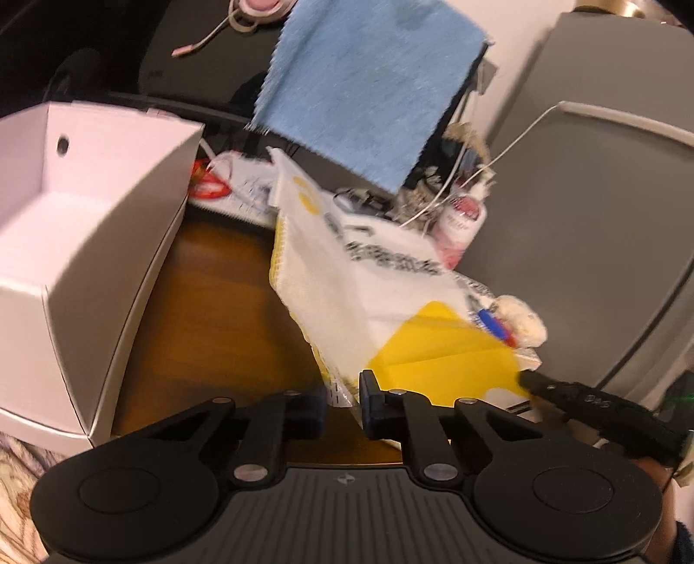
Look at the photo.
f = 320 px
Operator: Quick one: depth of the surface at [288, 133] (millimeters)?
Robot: 455 mm.
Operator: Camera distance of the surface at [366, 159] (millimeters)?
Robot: 512 mm.
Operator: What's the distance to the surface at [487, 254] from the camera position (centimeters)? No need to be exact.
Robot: 56 cm.
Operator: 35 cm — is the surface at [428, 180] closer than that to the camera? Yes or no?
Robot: No.
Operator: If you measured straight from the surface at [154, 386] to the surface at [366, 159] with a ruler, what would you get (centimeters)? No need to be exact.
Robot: 48 cm.
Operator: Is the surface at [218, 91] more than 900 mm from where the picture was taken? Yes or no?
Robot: No.
